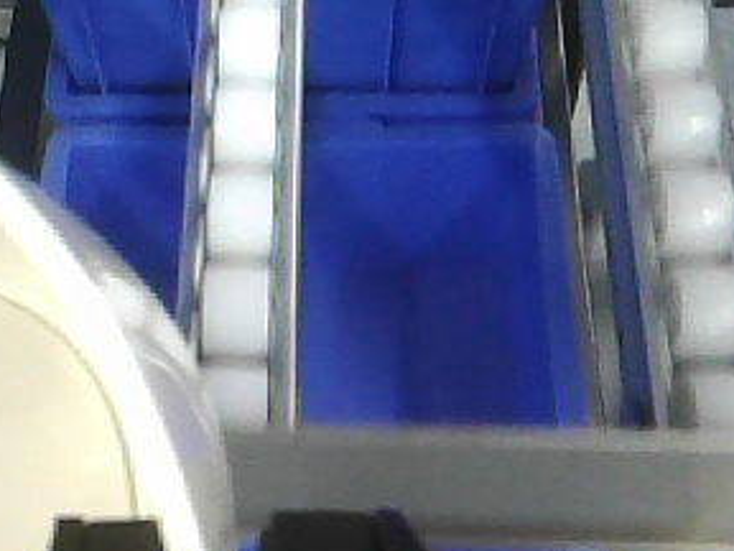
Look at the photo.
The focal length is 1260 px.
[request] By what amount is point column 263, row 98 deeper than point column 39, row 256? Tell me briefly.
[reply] I'd say 330mm.
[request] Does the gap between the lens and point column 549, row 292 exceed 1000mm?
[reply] Nope.
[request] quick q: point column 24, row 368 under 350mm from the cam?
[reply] Yep.
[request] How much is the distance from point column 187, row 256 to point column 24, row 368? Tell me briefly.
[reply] I'd say 257mm.
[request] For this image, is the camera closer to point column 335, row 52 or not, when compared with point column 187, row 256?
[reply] Nope.
